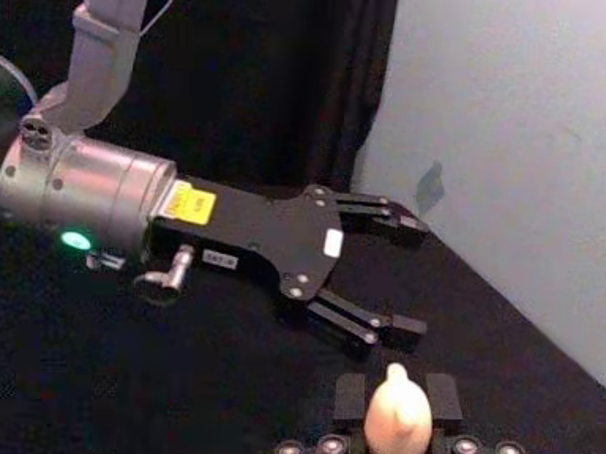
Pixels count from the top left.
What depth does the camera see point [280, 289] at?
~0.308 m

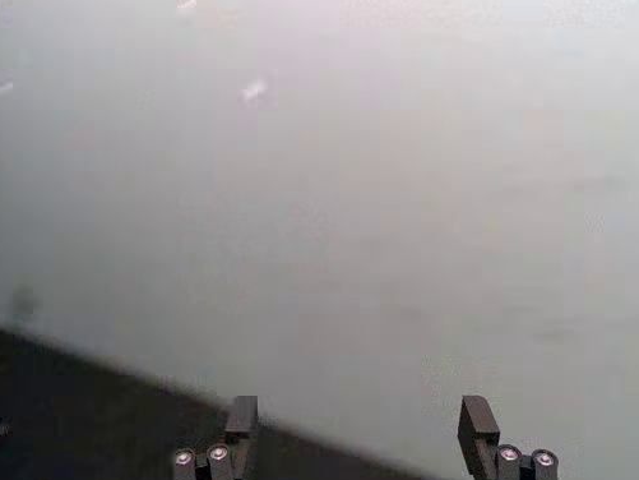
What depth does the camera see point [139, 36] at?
~0.554 m

